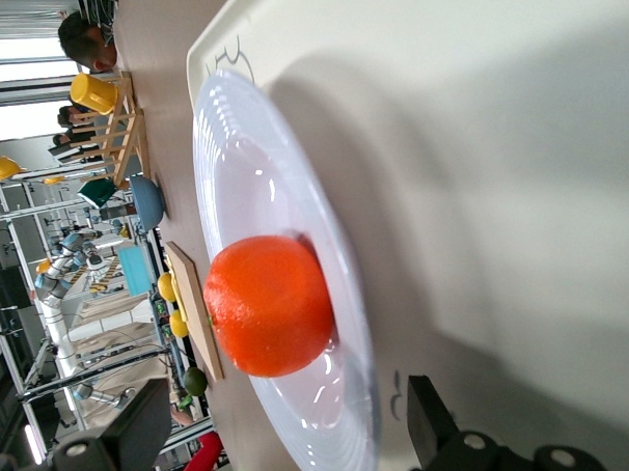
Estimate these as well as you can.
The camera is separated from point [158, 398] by 138 mm.
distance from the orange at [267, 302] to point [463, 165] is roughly 106 mm
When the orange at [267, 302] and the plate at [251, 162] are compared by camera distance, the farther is the plate.
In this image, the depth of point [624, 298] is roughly 87 mm.
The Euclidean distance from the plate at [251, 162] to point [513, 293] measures 171 mm.
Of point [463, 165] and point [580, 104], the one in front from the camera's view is point [580, 104].
